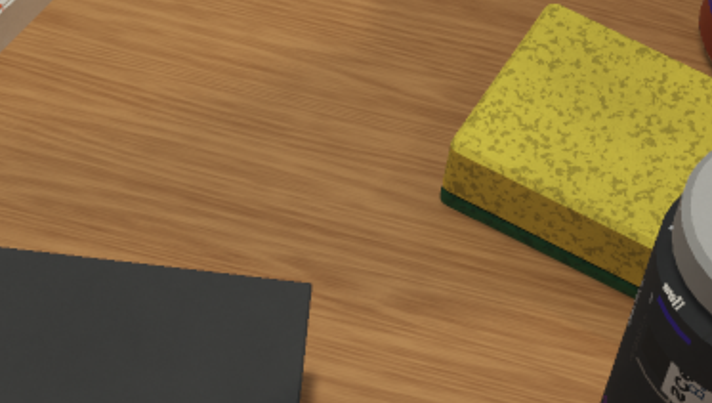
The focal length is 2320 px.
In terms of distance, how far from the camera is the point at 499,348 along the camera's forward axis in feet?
2.314

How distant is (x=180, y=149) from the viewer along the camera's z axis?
740mm

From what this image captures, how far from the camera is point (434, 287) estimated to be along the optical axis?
71.7 cm

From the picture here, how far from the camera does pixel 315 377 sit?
693 millimetres
